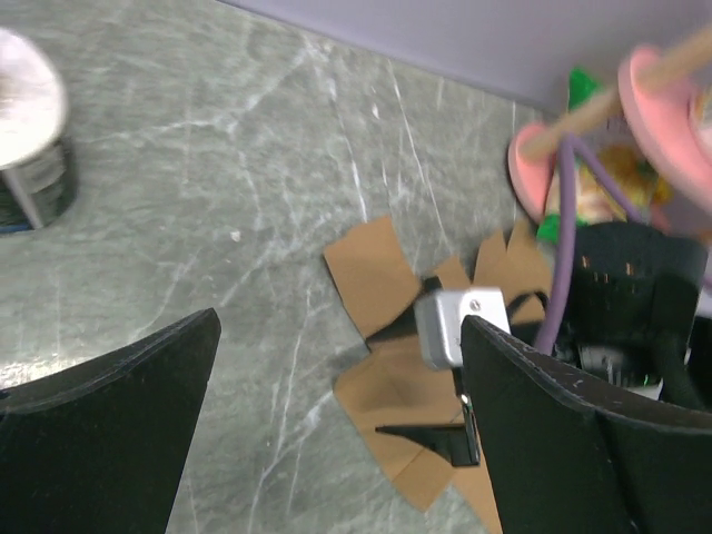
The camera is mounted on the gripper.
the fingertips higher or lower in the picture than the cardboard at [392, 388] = higher
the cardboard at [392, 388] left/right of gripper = right
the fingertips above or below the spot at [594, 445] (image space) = above
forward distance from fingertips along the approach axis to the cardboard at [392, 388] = 10.9 centimetres
